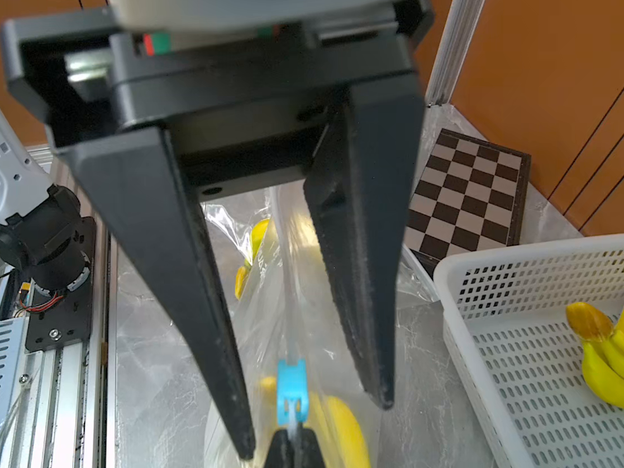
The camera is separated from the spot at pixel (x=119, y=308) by 48 cm.
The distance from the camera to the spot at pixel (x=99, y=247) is 54 cm.
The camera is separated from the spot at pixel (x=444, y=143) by 69 cm.
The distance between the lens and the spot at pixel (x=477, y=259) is 44 cm.
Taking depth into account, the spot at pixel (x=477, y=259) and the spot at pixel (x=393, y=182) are 38 cm apart.
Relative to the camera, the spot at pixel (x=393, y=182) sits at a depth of 10 cm.
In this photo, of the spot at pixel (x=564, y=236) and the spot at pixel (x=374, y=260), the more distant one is the spot at pixel (x=564, y=236).
